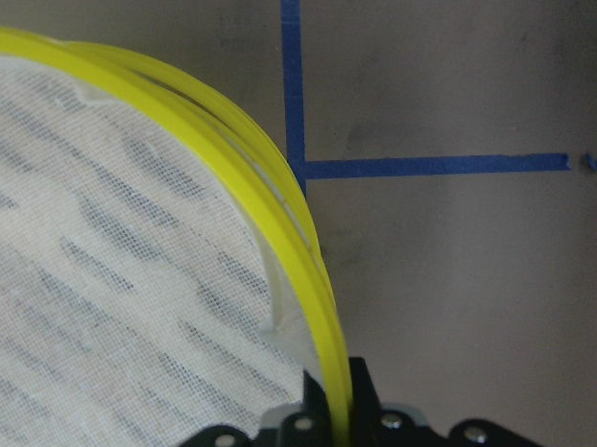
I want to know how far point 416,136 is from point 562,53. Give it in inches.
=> 4 inches.
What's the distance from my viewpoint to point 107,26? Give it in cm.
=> 23 centimeters.
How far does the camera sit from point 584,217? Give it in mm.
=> 256 millimeters.
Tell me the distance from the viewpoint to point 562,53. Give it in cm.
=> 24 centimeters.
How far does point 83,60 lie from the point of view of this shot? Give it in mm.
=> 113 millimeters.
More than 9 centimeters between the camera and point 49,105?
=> Yes.
